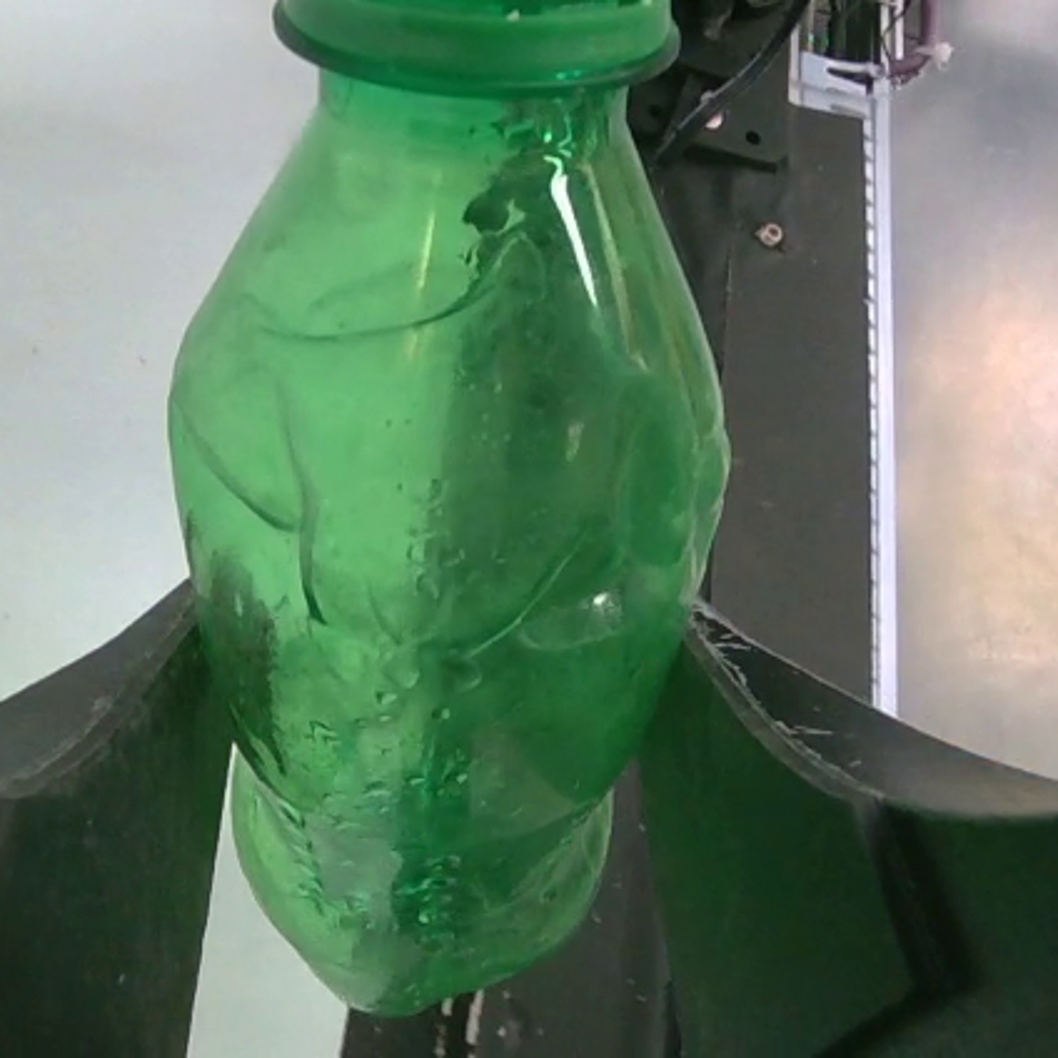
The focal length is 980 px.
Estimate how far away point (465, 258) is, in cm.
8.1
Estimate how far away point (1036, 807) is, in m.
0.060
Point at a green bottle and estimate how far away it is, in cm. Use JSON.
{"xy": [442, 510], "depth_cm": 8.6}
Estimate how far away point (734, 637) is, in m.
0.114
